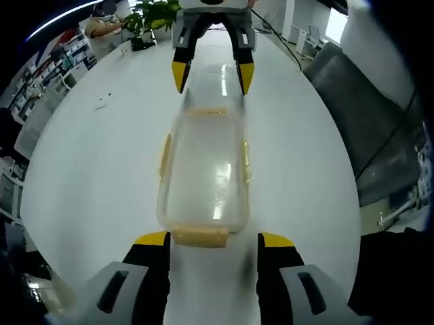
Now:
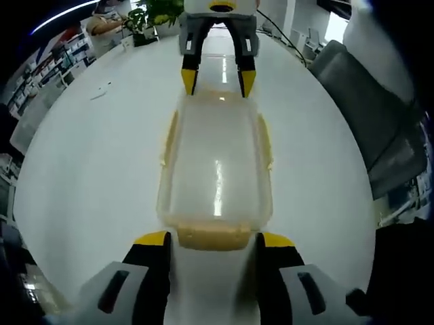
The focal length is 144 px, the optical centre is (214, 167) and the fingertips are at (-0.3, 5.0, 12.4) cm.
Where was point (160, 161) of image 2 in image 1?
[158, 174]
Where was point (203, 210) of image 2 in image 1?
[197, 215]
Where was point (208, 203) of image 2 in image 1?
[201, 208]
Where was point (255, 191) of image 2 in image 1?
[237, 199]
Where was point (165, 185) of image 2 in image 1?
[162, 194]
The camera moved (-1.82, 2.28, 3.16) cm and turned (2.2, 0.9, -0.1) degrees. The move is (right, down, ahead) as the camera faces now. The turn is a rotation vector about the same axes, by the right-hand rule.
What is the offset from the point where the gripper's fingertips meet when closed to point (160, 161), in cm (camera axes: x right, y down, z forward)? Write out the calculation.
Same point in image 1: (158, 174)
Lens distortion: small
With the camera's turn undone = (158, 174) rotated by (-2.2, -0.9, 0.1) degrees = (155, 180)
Shift in y = 180 - 161 = 19 px
Pixels from centre = 180 - 167 = 13 px
Depth = (focal length · move down - pixels from centre · move ahead) / shift = (144 · 2.28 - 13 · 3.16) / 19 = (328.32 - 41.08) / 19 = 287.24 / 19 = 15.1 cm
Right of the camera ≈ -6.0 cm
Down from the camera ≈ -0.7 cm
Offset = (right, down, depth) - fingertips = (-6.0, -0.7, 15.1) - (-0.3, 5.0, 12.4) = (-5.7, -5.7, 2.7) cm
Between the fingers? no
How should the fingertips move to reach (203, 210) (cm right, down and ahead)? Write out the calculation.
Same point in image 1: (197, 215)
Lens distortion: small
With the camera's turn undone = (197, 215) rotated by (-2.2, -0.9, 0.1) degrees = (194, 221)
Shift in y = 221 - 210 = 11 px
Pixels from centre = 221 - 167 = 54 px
Depth = (focal length · move down - pixels from centre · move ahead) / shift = (144 · 2.28 - 54 · 3.16) / 11 = (328.32 - 170.64) / 11 = 157.68 / 11 = 14.3 cm
Right of the camera = (x - centre x) · depth / focal length = (203 - 214) · 14.3 / 144 = -1.1 cm
Down from the camera = (y - centre y) · depth / focal length = (210 - 167) · 14.3 / 144 = 4.3 cm
Offset = (right, down, depth) - fingertips = (-1.1, 4.3, 14.3) - (-0.3, 5.0, 12.4) = (-0.8, -0.7, 1.9) cm
Between the fingers? no
